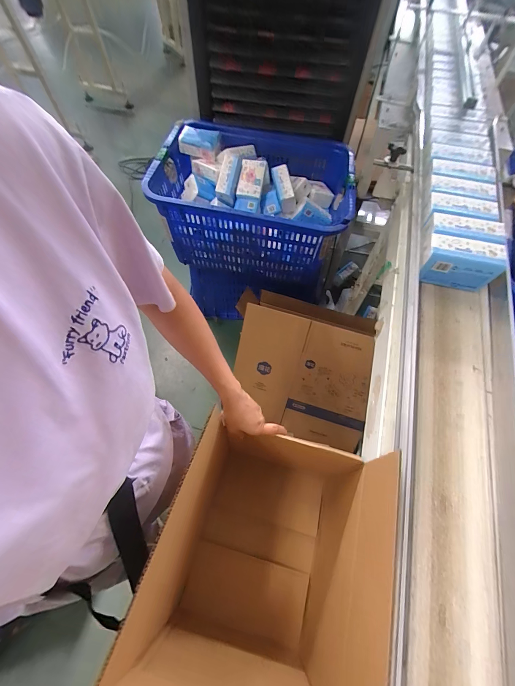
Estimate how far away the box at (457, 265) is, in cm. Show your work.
Endpoints: (424, 253), (506, 268)
Physical span ≈ 16.5 cm
Span in the image = √((506 - 424)² + (268 - 253)²) = 83 px
Focal length ≈ 290 px
Depth = focal length · physical span / span in the image = 290 · 16.5 / 83 = 57.7 cm
